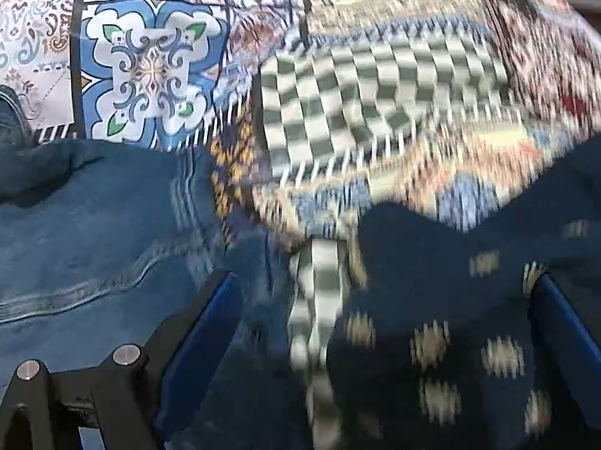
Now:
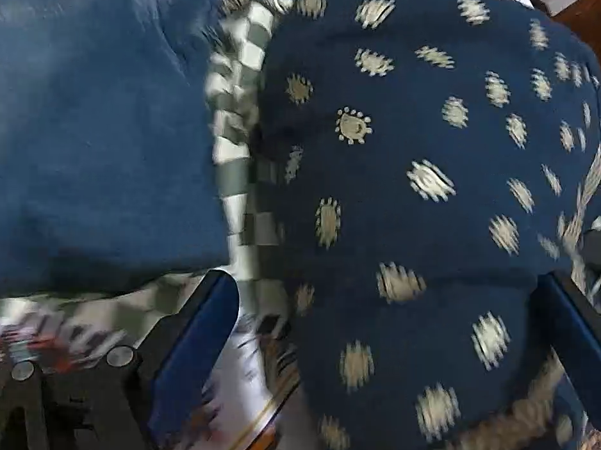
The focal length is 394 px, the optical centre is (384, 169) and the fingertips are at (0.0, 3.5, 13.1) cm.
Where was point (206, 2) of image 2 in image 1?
[262, 257]
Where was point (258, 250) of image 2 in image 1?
out of view
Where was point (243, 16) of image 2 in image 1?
[306, 261]
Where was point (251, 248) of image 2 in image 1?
out of view
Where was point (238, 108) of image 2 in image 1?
[325, 375]
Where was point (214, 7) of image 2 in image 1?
[272, 257]
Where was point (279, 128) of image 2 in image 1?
[362, 403]
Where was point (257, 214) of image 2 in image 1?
out of view
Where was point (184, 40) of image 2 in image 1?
[253, 313]
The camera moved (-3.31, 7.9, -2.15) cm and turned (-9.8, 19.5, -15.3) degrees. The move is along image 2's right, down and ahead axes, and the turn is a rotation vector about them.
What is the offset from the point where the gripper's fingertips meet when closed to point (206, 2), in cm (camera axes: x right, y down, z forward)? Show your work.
In image 1: (262, 257)
Lens distortion: too large to triangulate
Depth by eye ≈ 16.9 cm
Right of the camera ≈ -8.9 cm
Down from the camera ≈ -8.3 cm
From the fingertips = (right, down, depth) - fingertips = (-8.9, -8.3, 16.9) - (0.0, 3.5, 13.1) = (-8.9, -11.8, 3.8) cm
Would the fingertips close on that exact spot? no
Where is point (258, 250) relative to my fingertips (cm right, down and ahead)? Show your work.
In image 1: out of view, so can't triangulate
Depth by eye ≈ 14.1 cm
Right of the camera ≈ -4.8 cm
Down from the camera ≈ 3.1 cm
From the fingertips = (right, down, depth) - fingertips = (-4.8, 3.1, 14.1) - (0.0, 3.5, 13.1) = (-4.8, -0.4, 1.0) cm
Would the fingertips close on that exact spot? maybe
